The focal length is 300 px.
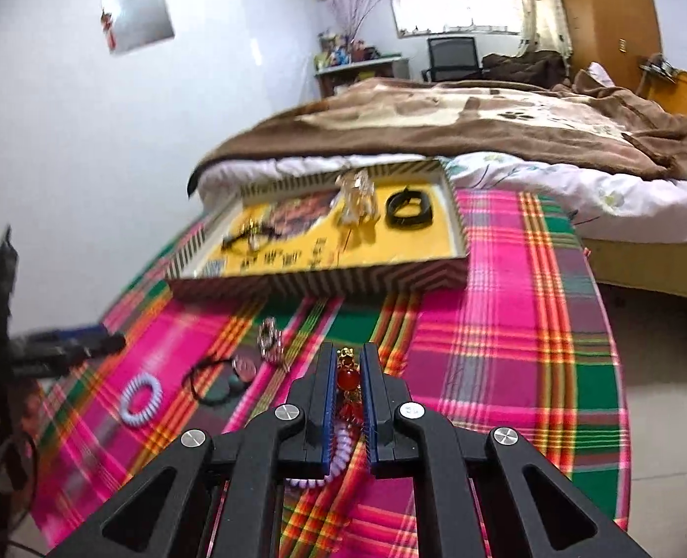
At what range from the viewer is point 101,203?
1025mm

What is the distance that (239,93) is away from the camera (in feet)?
5.323

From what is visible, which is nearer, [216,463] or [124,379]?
[216,463]

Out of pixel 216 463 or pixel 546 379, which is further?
pixel 546 379

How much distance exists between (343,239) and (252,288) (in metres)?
0.115

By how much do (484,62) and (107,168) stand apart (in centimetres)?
260.1

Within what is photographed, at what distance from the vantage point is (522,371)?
0.582ft

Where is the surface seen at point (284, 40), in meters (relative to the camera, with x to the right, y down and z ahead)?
(-0.472, -1.900, 1.837)

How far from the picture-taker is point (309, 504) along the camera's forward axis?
143 mm

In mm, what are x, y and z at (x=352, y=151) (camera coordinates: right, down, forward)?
(24, -324, 726)

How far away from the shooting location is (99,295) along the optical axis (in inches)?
42.36

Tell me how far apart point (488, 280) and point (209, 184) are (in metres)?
0.876

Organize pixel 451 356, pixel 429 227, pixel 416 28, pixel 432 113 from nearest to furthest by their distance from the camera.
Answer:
pixel 451 356 < pixel 429 227 < pixel 432 113 < pixel 416 28

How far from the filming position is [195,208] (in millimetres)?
1532

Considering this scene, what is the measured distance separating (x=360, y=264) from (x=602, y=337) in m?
0.212

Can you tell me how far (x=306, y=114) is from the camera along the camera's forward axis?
105.2 centimetres

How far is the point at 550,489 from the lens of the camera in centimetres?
4.3
